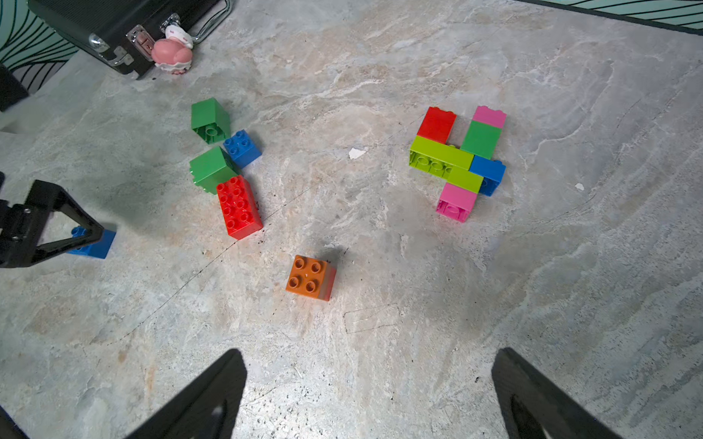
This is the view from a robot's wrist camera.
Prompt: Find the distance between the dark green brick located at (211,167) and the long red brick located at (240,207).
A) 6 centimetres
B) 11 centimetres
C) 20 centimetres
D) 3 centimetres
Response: A

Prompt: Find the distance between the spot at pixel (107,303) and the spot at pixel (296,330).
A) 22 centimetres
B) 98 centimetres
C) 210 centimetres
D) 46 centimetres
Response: A

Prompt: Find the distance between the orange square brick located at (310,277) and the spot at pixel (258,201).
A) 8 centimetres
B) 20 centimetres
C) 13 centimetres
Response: C

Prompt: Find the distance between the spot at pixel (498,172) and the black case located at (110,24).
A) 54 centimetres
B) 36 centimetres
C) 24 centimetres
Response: A

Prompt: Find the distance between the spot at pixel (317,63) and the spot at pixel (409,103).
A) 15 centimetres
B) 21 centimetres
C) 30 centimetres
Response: A

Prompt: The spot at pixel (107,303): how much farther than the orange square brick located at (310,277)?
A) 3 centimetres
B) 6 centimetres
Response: B

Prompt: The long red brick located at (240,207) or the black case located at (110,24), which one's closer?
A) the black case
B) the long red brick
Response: B

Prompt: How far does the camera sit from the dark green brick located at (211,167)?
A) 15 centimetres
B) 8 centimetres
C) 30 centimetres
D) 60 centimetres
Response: C

